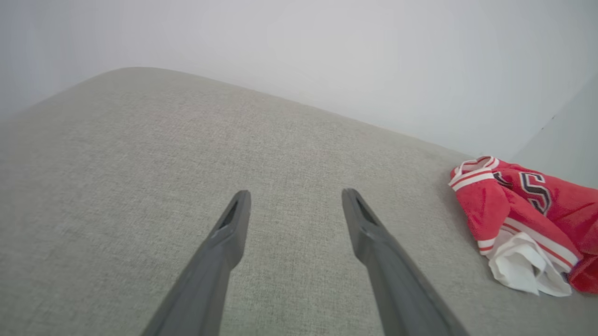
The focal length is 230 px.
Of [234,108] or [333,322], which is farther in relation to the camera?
[234,108]

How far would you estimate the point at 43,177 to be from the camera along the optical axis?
0.604ft

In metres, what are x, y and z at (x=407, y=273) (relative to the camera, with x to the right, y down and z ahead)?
(0.030, 0.031, 0.062)

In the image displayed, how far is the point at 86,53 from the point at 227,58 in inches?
13.83

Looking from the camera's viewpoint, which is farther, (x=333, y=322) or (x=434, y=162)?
(x=434, y=162)

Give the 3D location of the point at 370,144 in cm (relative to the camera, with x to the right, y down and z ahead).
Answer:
(10.2, -2.2, 32.9)

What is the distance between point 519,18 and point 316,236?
26.13 inches

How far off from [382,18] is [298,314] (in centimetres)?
54.8

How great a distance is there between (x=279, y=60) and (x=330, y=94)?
147 mm

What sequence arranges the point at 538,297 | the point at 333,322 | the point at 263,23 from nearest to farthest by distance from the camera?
the point at 333,322 → the point at 538,297 → the point at 263,23

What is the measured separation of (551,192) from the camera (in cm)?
23.9

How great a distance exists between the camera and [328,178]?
10.08 inches

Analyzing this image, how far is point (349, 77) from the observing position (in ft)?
1.816

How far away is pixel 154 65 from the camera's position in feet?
1.786

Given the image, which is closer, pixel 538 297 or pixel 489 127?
pixel 538 297

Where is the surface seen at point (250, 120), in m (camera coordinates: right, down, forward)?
(-0.066, -0.055, 0.314)

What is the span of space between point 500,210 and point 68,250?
1.211 ft

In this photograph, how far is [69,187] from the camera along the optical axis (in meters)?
0.183

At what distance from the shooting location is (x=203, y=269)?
2.58 inches

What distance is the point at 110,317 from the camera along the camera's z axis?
13.5cm

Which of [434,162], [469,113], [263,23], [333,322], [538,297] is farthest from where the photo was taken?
[469,113]

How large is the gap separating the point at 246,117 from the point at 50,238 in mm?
227

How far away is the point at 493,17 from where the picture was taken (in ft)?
1.557
